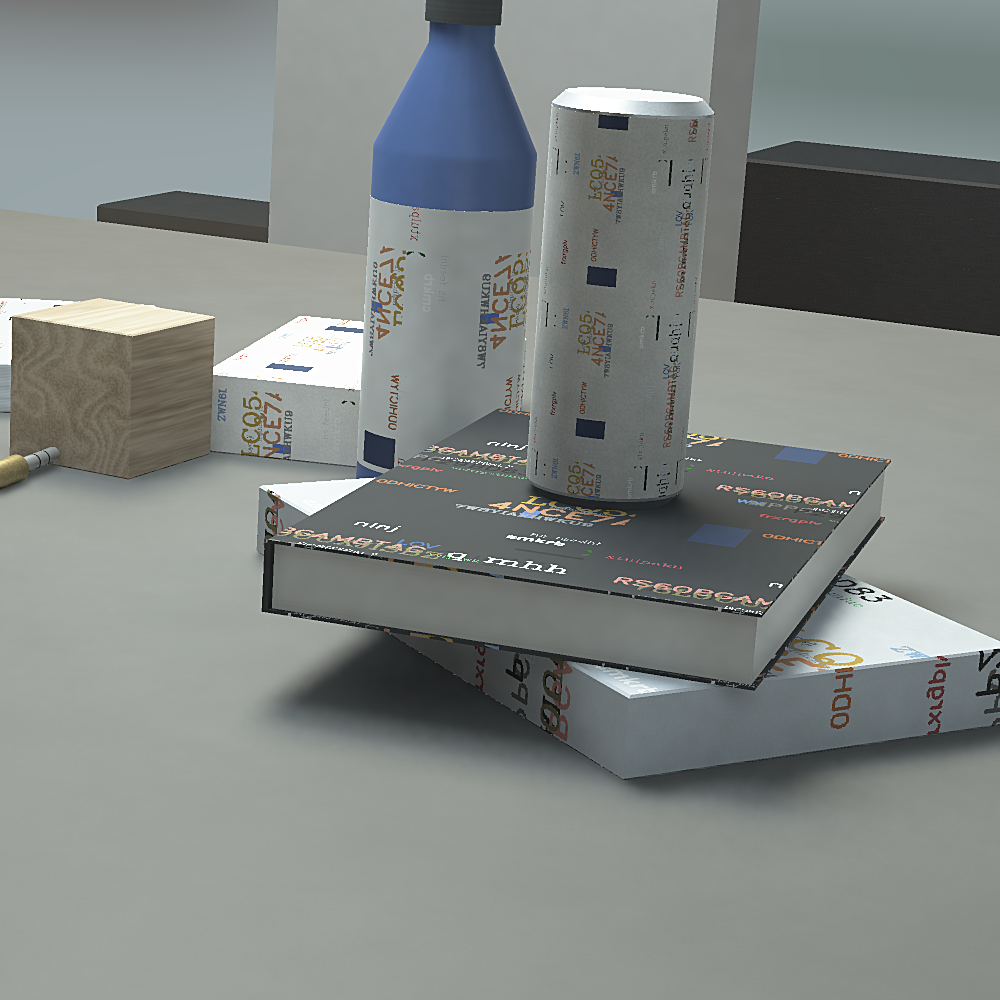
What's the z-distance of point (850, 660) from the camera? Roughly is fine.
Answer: 750mm.
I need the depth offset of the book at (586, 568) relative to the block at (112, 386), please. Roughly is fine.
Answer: -264mm.
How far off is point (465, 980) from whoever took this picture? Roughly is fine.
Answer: 575mm.
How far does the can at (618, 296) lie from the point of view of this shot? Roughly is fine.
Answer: 795mm.
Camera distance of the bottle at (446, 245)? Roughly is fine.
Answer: 961mm.
